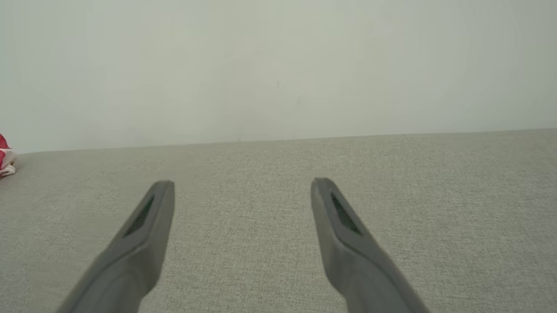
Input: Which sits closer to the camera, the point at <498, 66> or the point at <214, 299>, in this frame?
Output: The point at <214, 299>.
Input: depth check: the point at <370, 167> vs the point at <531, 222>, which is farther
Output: The point at <370, 167>.
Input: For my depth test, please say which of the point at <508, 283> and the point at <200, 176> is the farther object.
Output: The point at <200, 176>.
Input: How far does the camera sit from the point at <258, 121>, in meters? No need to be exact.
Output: 0.63 m.
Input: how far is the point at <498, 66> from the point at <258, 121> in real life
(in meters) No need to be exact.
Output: 0.38 m.
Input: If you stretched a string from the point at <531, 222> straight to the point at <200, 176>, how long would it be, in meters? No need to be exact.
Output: 0.30 m.
